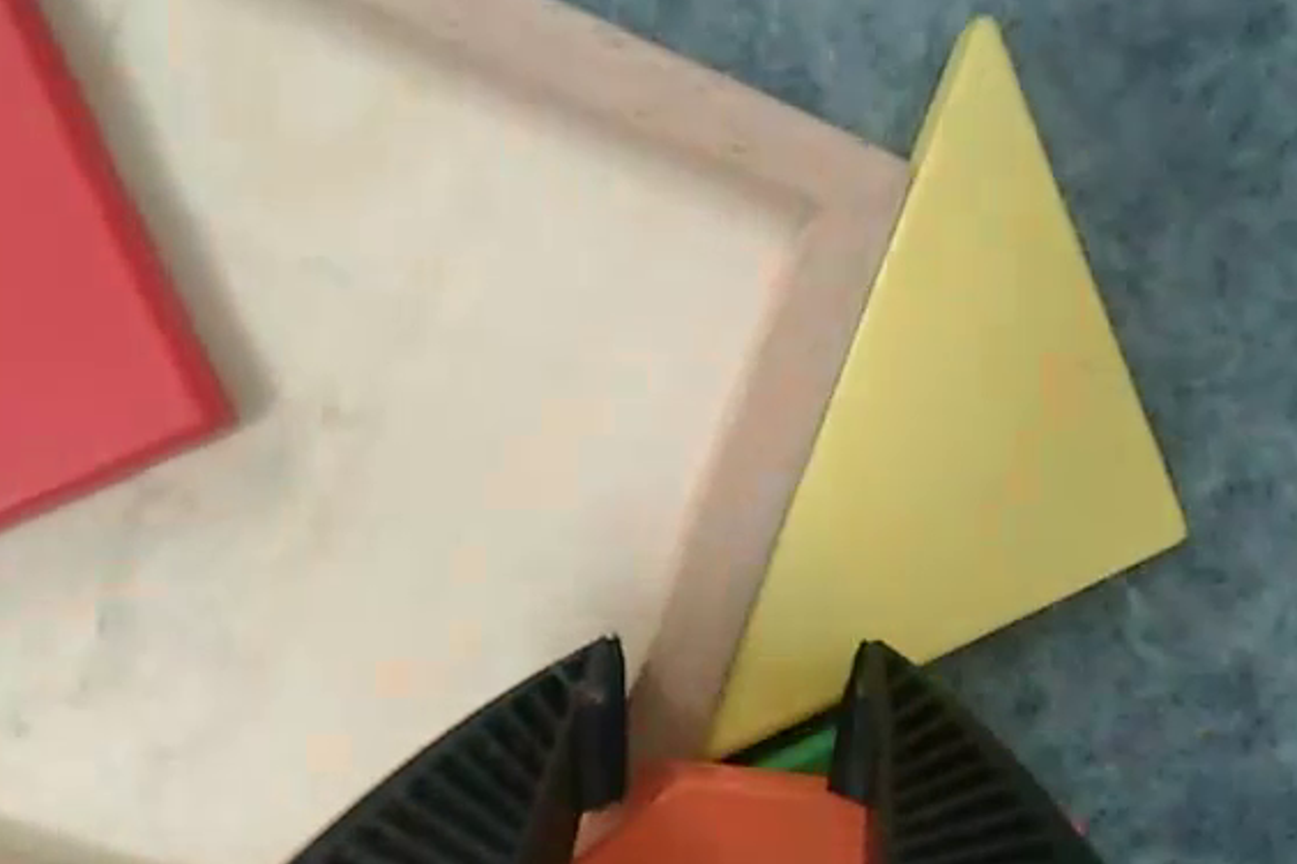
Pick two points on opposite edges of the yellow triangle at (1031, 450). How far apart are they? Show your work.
True span ~ 4.7 cm
Opposite edges: (838, 382), (1175, 501)
Span in the image = sqrt((1175 - 838)**2 + (501 - 382)**2) = 357 px
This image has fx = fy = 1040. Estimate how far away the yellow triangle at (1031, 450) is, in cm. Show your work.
Depth = focal length * true span / span in the image = 1040 * 4.7 / 357 = 13.7 cm
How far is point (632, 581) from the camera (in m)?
0.133
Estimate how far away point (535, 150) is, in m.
0.129
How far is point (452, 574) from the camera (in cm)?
13.1
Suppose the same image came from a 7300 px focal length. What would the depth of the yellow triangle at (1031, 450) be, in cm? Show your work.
Depth = focal length * true span / span in the image = 7300 * 4.7 / 357 = 96.1 cm
